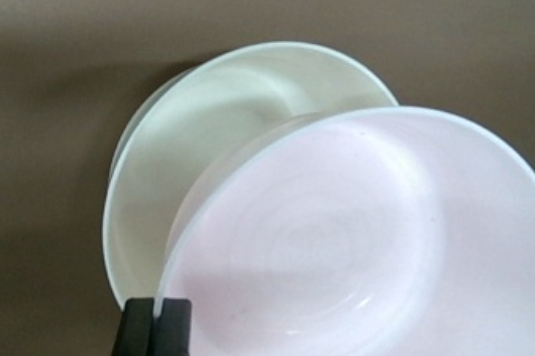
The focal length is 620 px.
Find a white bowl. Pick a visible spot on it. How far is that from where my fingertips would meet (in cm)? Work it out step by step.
Where the fingertips would meet: at (156, 335), depth ≈ 16.4 cm
White bowl: at (230, 100), depth ≈ 24.3 cm
Forward = object depth - fingertip depth = 24.3 - 16.4 = 7.9 cm
Right of the fingertips ≈ 2.4 cm
Down from the fingertips ≈ -6.3 cm
Distance = sqrt(forward^2 + right^2 + down^2) = sqrt(7.9^2 + 2.4^2 + (-6.3)^2) = 10.4 cm
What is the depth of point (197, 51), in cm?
23.7
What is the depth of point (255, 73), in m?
0.24
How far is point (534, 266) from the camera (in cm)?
17.6
